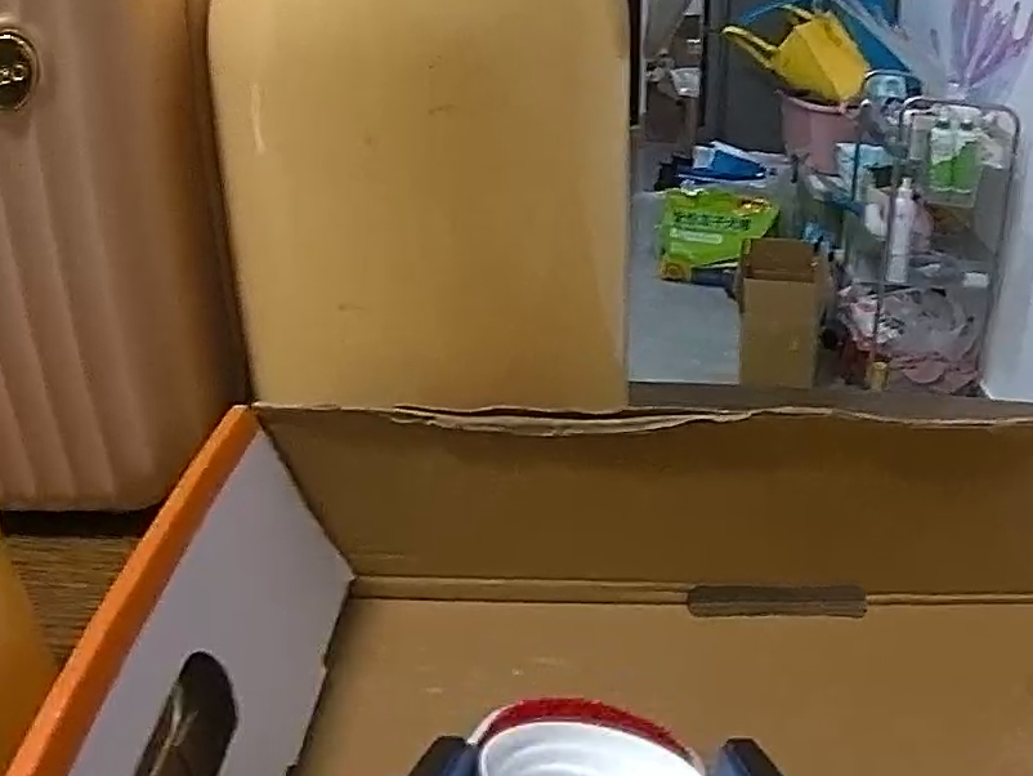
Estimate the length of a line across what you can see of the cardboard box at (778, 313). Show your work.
Physical size ≈ 17.6 cm
Endpoints: (739, 313), (823, 313)
Apparent size = 823 - 739 = 84 px
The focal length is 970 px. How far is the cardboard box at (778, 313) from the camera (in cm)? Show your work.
Distance from the camera = focal length × physical size / apparent size = 970 × 17.6 / 84 = 203.2 cm
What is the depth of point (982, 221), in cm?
176.9
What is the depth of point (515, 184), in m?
0.28
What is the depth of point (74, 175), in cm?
25.2
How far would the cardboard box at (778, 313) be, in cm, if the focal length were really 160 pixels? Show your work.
Distance from the camera = focal length × physical size / apparent size = 160 × 17.6 / 84 = 33.5 cm
